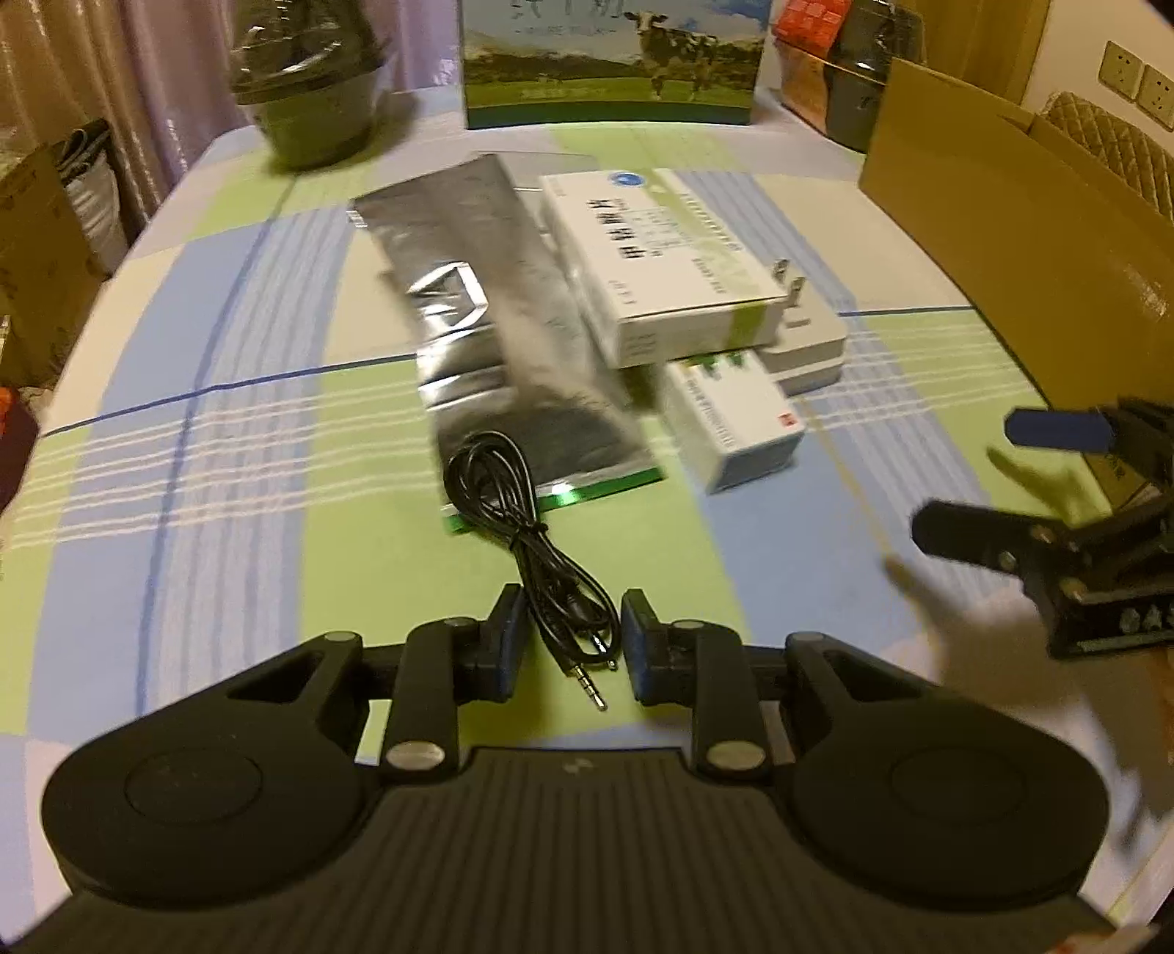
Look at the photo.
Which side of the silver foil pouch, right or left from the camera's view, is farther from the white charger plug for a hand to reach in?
Left.
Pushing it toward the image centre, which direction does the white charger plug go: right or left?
Left.
